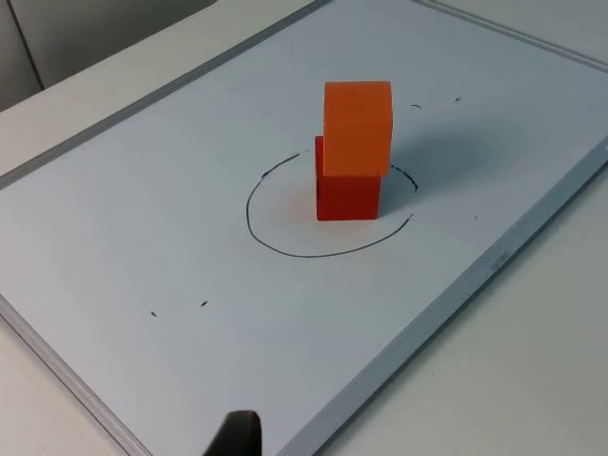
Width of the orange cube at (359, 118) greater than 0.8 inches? yep
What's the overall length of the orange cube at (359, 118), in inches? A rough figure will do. 3 inches
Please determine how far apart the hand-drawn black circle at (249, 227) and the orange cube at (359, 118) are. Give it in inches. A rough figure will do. 5 inches
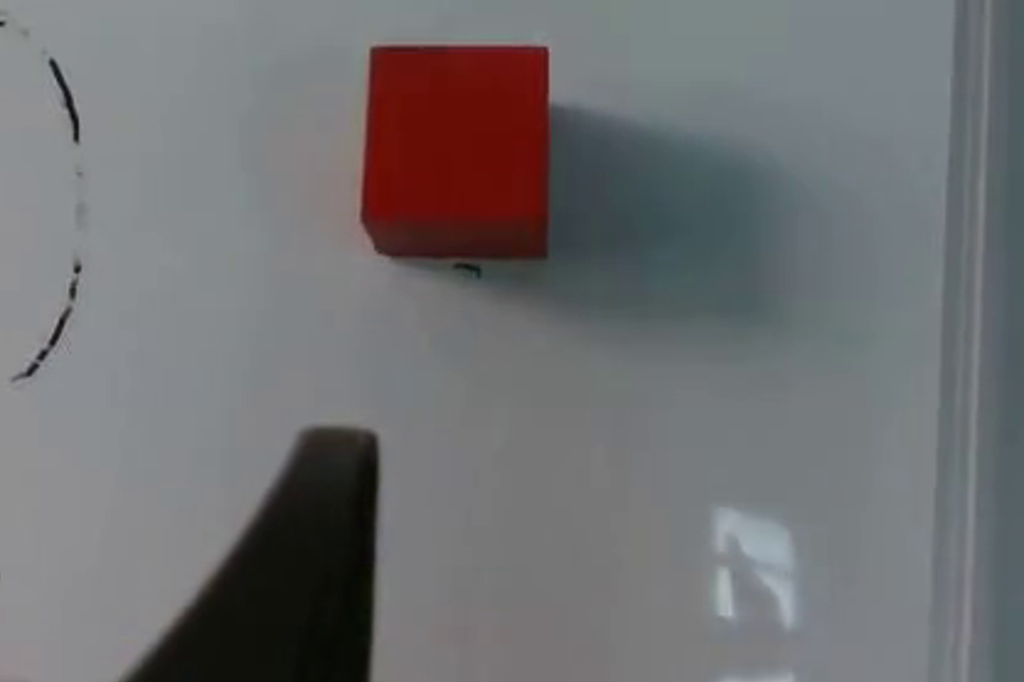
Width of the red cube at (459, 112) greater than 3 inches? nope
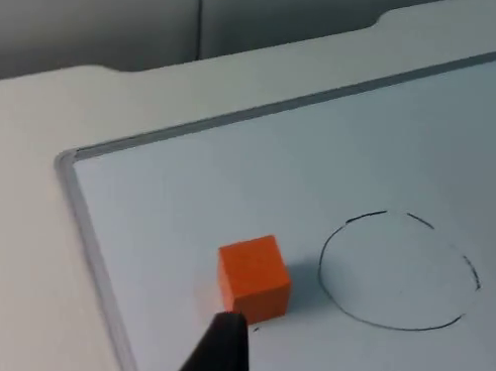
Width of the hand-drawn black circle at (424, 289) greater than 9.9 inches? nope
